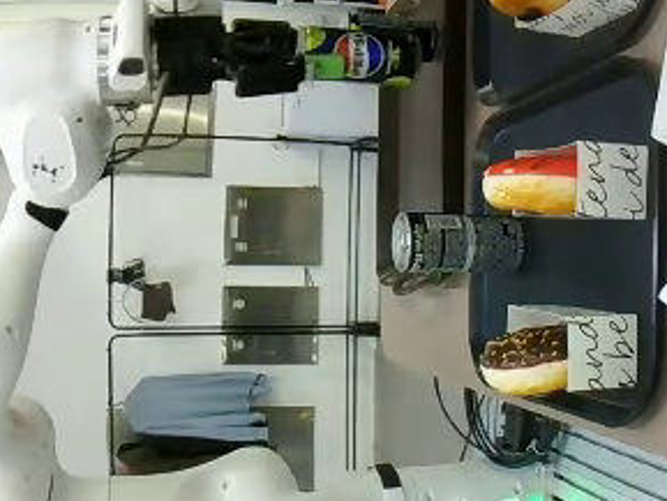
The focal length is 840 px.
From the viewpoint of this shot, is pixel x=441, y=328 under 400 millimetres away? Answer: no
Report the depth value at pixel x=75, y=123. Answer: 747 millimetres
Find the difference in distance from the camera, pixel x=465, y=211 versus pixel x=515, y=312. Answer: 168 millimetres
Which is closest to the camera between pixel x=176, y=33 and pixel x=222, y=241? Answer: pixel x=176, y=33
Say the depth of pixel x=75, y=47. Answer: 741 millimetres
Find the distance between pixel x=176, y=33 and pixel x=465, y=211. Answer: 355 millimetres
